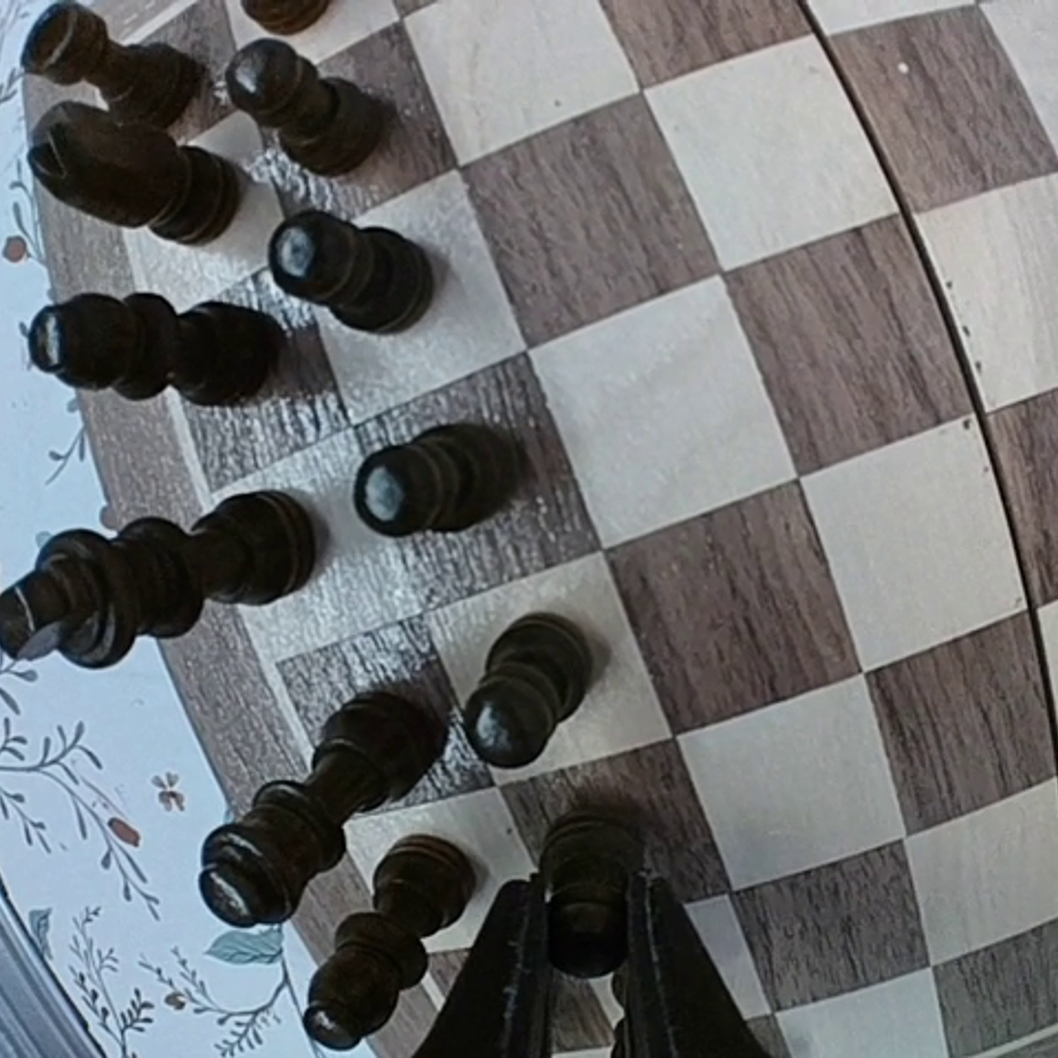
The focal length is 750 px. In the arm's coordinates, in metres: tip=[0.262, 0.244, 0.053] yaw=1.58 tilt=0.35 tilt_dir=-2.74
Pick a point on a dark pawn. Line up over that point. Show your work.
Dark pawn: pixel (424, 882)
Spot straight below the gripper: (602, 841)
Error right in the image ≈ -0.028 m
Error up in the image ≈ -0.006 m
Image right, in the arm's axes = (cos(yaw), sin(yaw)) = (cos(1.58), sin(1.58)) = (-0.009, 1.000)
Image up, in the arm's axes = (-sin(yaw), cos(yaw)) = (-1.000, -0.009)
Move = error right · image right + error up · image up = -0.028 · (-0.009, 1.000) + (-0.006) · (-1.000, -0.009) = (0.006, -0.028) m
Goal = tip + move = (0.262, 0.244) + (0.006, -0.028) = (0.268, 0.216) m
Distance to move = √(0.006² + (-0.028)²) = 0.029 m
Lined up to begin with (within 0.02 m)? 0.029 ≥ 0.02, so no
